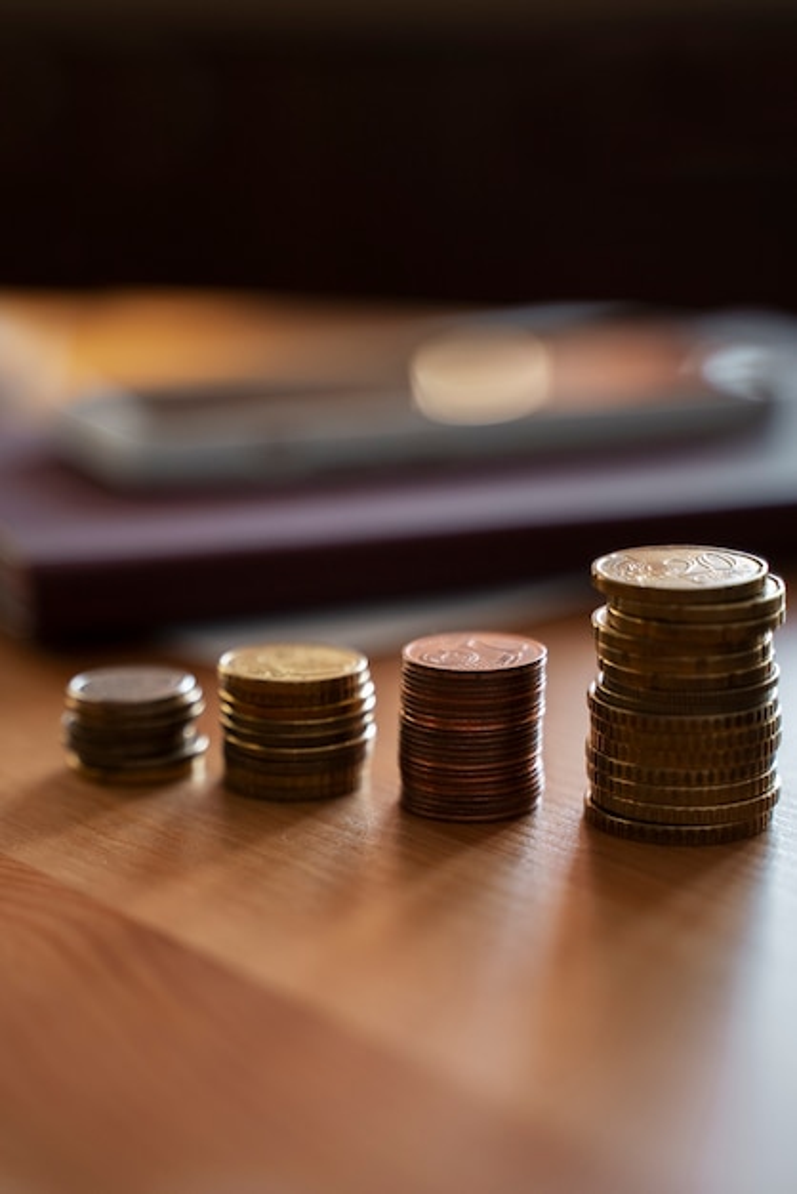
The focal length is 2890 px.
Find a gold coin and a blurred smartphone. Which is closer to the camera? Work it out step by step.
Gold coin: at (685, 809), depth: about 36.5 cm
Blurred smartphone: at (433, 411), depth: about 56.8 cm
Depths: 36.5 < 56.8
Answer: gold coin
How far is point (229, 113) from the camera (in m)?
0.747
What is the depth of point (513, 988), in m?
0.323
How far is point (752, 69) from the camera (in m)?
0.617
